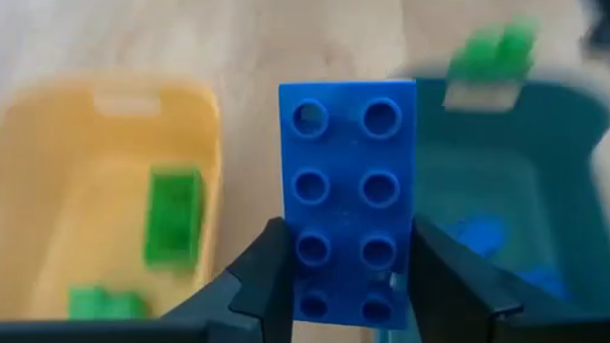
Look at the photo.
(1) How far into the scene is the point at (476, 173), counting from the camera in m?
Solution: Roughly 0.293 m from the viewpoint.
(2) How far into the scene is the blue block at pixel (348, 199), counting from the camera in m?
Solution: Roughly 0.095 m from the viewpoint.
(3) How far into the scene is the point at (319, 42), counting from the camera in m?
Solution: Roughly 0.374 m from the viewpoint.
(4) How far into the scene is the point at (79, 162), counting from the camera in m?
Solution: Roughly 0.302 m from the viewpoint.
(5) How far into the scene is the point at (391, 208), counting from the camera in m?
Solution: Roughly 0.095 m from the viewpoint.
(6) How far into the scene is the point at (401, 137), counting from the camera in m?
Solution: Roughly 0.091 m from the viewpoint.
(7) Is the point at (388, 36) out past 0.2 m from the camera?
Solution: Yes.
